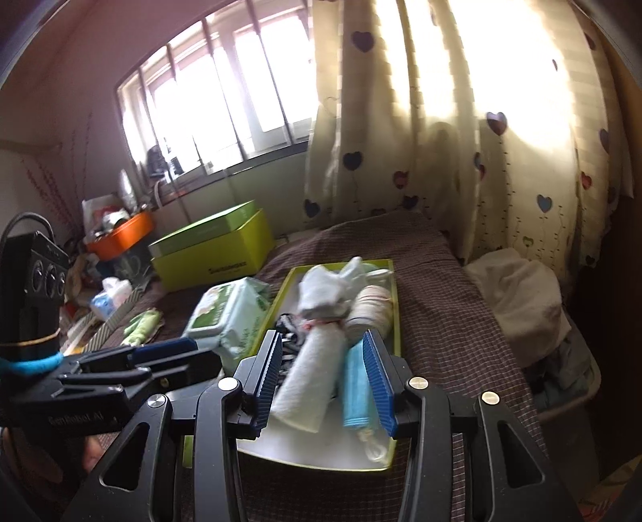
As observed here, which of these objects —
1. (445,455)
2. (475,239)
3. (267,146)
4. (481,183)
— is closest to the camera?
(445,455)

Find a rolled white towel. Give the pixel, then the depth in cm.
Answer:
(309, 373), 20.8 cm

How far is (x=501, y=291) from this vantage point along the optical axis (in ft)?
1.434

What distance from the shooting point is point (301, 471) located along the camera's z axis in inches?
6.46

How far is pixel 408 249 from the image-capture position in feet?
1.354

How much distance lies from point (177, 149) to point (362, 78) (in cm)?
59.5

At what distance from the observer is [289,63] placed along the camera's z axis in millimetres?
475

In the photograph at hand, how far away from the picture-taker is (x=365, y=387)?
7.27 inches

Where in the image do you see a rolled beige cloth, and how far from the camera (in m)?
[370, 311], 0.248 m

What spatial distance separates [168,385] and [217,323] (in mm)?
171

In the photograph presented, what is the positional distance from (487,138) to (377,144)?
0.990ft

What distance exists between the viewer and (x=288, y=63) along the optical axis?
1.557ft

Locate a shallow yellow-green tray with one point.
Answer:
(395,304)

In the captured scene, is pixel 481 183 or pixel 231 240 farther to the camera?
pixel 481 183

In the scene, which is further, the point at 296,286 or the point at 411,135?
the point at 411,135

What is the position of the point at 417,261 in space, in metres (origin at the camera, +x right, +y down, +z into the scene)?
(0.157, -0.018, 0.380)

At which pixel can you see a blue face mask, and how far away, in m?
(355, 385), 0.191 m

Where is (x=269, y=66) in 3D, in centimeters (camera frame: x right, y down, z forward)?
(-13.6, -55.9, 48.6)

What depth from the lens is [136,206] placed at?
2.145ft

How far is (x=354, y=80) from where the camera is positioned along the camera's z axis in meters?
0.368

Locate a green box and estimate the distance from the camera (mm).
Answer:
[212,249], 462 mm

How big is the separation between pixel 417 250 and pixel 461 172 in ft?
0.814
